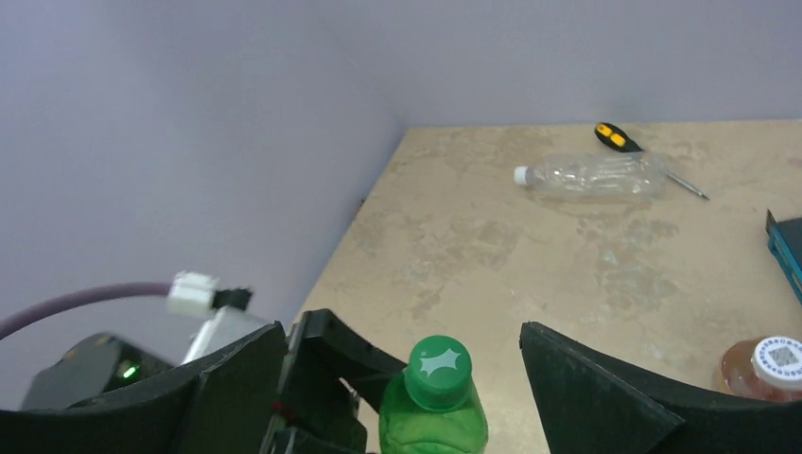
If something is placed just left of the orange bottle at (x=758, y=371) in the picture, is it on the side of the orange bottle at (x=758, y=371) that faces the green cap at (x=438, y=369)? yes
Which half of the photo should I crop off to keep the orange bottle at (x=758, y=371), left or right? left
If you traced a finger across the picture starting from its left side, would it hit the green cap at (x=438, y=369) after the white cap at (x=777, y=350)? no
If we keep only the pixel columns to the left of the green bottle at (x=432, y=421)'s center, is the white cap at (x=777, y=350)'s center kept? no
